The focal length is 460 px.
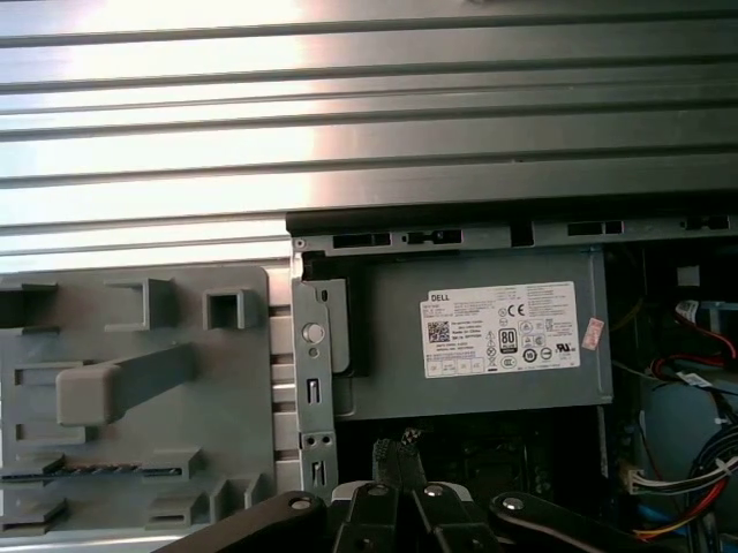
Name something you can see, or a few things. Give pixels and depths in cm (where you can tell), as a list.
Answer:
- holder (140, 334)
- ram (98, 470): 35.4 cm

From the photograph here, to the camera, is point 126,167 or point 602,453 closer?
point 602,453

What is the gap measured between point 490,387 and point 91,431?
12.75 inches

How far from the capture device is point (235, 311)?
36.5cm

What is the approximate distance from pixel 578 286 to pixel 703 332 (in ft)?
0.491

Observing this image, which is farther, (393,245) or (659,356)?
(659,356)

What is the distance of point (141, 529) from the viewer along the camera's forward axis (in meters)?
0.366

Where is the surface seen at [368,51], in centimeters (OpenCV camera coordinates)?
(0.1, -19.6, 38.5)

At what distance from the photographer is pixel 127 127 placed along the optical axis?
1.251ft

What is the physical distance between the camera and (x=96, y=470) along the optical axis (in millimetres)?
355

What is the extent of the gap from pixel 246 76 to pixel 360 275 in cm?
25.8

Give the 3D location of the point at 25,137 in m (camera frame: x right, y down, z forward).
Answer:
(-0.287, -0.122, 0.380)

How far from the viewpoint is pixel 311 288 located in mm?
210

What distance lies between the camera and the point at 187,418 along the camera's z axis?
369 millimetres

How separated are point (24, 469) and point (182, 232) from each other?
0.709ft

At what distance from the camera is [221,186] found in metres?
0.381

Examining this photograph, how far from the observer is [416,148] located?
0.385 meters
